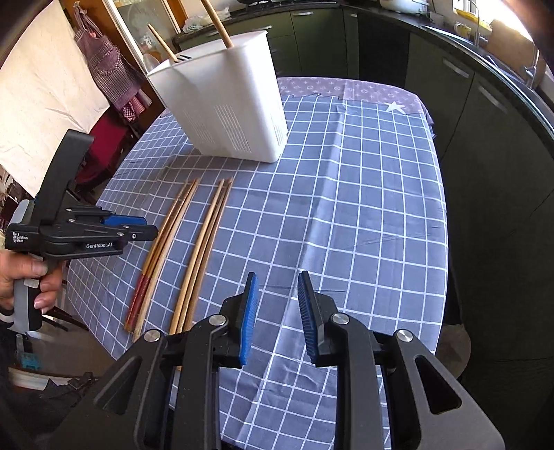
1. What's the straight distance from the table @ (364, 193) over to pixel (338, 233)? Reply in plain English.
It comes to 56 mm.
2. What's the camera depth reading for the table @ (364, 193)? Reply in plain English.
Around 215 mm.
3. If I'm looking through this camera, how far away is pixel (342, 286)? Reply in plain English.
Maybe 180 mm.
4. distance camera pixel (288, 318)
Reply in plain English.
Roughly 177 mm.
